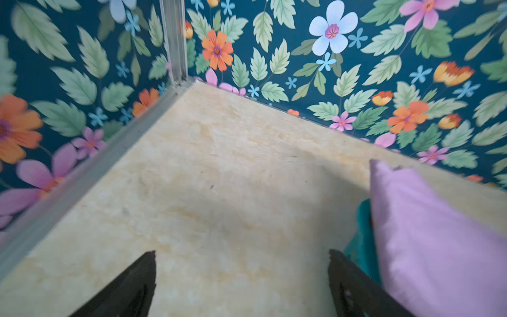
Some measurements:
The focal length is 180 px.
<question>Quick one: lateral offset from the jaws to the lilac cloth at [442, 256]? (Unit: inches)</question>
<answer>6.7 inches to the right, roughly.</answer>
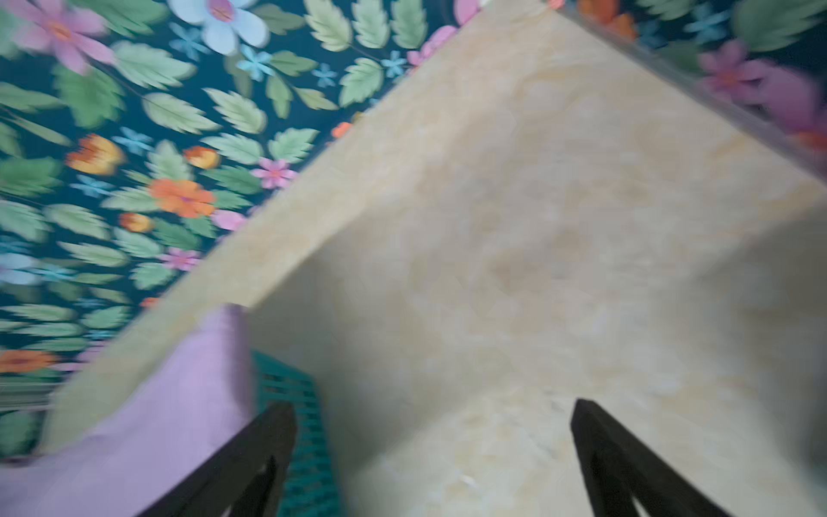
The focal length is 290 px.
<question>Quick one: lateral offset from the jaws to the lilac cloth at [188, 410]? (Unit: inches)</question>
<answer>5.8 inches to the left, roughly.</answer>
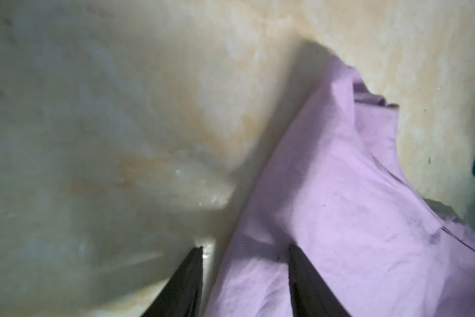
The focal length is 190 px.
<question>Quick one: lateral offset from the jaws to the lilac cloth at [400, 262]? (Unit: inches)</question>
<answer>4.9 inches to the right, roughly.</answer>
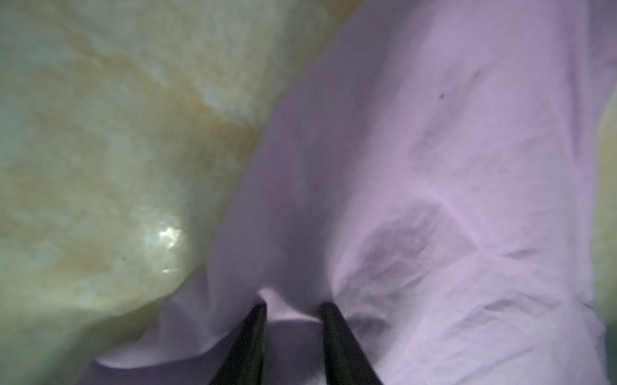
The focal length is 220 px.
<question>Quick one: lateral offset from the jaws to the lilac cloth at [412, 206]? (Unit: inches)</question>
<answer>1.9 inches to the right, roughly.</answer>
